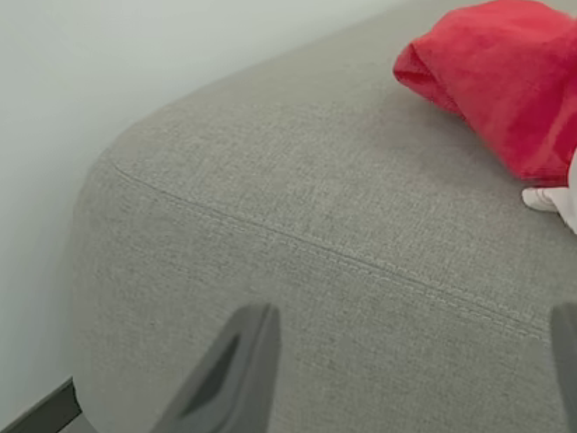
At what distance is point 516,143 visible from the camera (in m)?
0.371

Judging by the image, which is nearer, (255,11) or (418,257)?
(418,257)

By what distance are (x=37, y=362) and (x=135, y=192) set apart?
278mm

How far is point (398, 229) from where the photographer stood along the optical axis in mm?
379

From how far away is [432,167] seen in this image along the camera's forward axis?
0.413 meters

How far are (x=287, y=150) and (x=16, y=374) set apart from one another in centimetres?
35.2

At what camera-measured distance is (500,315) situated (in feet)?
1.115

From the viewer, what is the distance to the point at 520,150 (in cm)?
37.1

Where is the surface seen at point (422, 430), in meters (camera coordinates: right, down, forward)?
(0.071, 0.115, 0.359)

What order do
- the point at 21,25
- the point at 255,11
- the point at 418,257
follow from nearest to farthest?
the point at 418,257 < the point at 21,25 < the point at 255,11

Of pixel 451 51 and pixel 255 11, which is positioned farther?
pixel 255 11

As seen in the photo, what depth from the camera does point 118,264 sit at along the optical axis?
447 millimetres

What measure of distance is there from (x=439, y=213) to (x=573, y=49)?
0.115m

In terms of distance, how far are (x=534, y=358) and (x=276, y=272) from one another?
149 millimetres

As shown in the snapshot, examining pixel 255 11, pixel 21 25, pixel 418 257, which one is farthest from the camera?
pixel 255 11

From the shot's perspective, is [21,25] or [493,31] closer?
[493,31]

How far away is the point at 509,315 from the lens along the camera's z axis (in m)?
0.338

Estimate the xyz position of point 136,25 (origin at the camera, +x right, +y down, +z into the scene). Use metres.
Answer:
(-0.121, -0.157, 0.604)

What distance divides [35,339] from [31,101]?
21.4 cm

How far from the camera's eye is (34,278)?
2.003 ft

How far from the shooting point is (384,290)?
36.6 centimetres

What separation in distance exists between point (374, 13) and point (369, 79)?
17.96 inches

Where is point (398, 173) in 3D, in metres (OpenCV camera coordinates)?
(0.066, -0.026, 0.409)
